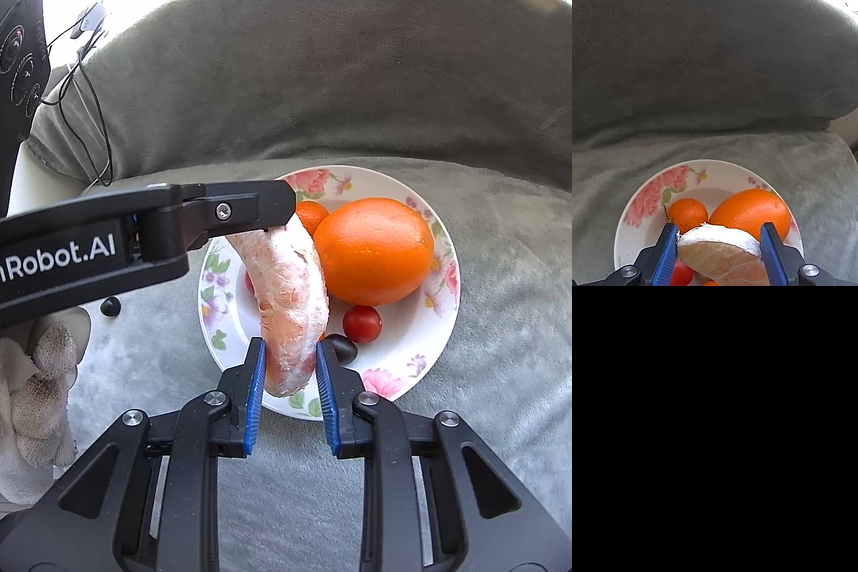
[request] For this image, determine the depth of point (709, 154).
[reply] 10.0 in
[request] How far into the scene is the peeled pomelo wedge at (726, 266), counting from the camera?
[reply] 4.2 in
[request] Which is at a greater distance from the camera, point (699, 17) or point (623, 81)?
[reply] point (623, 81)
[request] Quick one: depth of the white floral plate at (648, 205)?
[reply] 6.9 in
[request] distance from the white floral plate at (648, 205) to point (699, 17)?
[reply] 6.1 in
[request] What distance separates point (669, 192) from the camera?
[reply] 7.6 in
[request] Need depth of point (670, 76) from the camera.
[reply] 7.6 in
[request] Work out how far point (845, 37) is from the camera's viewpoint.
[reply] 7.8 in
